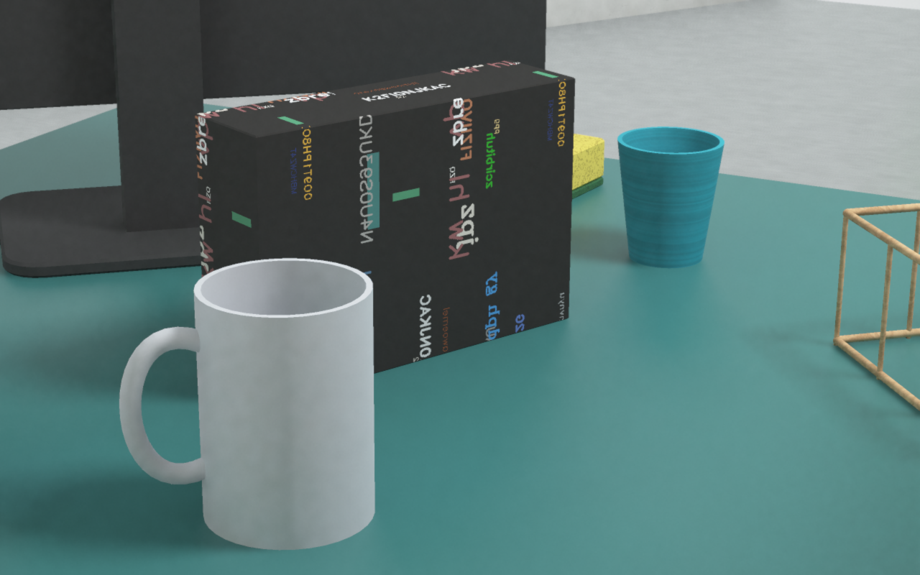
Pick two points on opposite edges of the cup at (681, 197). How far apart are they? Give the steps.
True size ≈ 5.9 cm
Opposite edges: (623, 197), (714, 197)
Size in pixels = 714 − 623 = 91 px
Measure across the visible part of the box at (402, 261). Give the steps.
True size ≈ 15.9 cm
Opposite edges: (372, 83), (419, 360)
Size in pixels = √((419 − 372)² + (360 − 83)²) = 281 px
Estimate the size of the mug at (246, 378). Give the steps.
True size ≈ 13.3 cm
Opposite edges: (245, 262), (248, 546)
Size in pixels = √((248 − 245)² + (546 − 262)²) = 284 px
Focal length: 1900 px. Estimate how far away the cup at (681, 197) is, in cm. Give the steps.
Distance = focal length × true size / size in pixels = 1900 × 5.9 / 91 = 123.2 cm
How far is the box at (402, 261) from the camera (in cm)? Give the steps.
Distance = focal length × true size / size in pixels = 1900 × 15.9 / 281 = 107.5 cm
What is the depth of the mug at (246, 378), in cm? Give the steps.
Distance = focal length × true size / size in pixels = 1900 × 13.3 / 284 = 89.0 cm
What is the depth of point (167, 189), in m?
1.27
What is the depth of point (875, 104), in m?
4.41
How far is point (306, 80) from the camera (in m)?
1.30
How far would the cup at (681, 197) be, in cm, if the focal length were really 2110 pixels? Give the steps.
Distance = focal length × true size / size in pixels = 2110 × 5.9 / 91 = 136.8 cm
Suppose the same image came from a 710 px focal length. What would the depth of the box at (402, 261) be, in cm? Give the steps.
Distance = focal length × true size / size in pixels = 710 × 15.9 / 281 = 40.2 cm
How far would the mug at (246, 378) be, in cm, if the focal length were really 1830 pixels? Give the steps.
Distance = focal length × true size / size in pixels = 1830 × 13.3 / 284 = 85.7 cm
